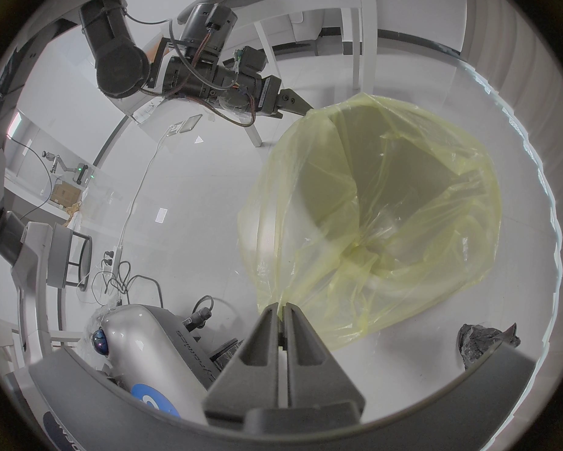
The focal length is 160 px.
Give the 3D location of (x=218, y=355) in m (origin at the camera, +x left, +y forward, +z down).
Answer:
(0.102, 0.202, 0.212)

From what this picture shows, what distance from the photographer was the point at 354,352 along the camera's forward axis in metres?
0.26

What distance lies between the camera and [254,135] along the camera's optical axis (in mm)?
468

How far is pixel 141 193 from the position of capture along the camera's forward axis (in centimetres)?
65.8

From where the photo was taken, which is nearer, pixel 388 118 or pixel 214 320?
pixel 388 118

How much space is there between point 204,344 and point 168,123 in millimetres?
1349

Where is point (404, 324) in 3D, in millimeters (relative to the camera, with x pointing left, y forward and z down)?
(-263, 248, 211)

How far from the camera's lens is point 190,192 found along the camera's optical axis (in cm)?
53.3

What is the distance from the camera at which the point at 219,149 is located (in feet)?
1.86

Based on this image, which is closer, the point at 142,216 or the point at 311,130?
the point at 311,130

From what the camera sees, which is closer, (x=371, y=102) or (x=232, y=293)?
(x=371, y=102)

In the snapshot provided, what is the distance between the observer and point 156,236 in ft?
1.70

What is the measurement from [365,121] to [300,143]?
3.62 inches

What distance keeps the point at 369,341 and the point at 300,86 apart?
3.139ft

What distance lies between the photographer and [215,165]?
1.776ft

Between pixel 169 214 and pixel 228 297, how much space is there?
411mm

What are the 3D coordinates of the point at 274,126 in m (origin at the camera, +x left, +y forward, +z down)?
(0.026, 0.529, -0.368)

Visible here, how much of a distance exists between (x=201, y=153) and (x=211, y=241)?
41.4 cm

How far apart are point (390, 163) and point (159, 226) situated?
72.8cm

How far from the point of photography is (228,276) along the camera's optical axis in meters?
0.39

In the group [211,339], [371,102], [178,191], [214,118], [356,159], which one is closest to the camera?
[371,102]

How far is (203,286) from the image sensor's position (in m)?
0.40

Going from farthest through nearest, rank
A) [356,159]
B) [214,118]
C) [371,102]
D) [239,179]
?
[214,118]
[239,179]
[356,159]
[371,102]
